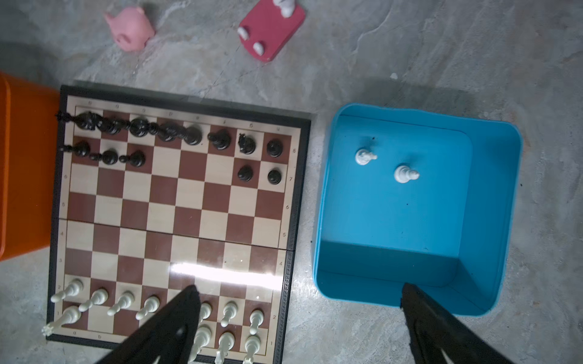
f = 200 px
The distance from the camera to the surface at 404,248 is 26 cm.
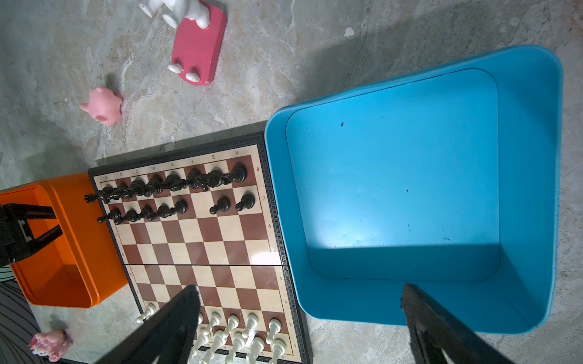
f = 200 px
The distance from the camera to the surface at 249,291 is 27 cm.
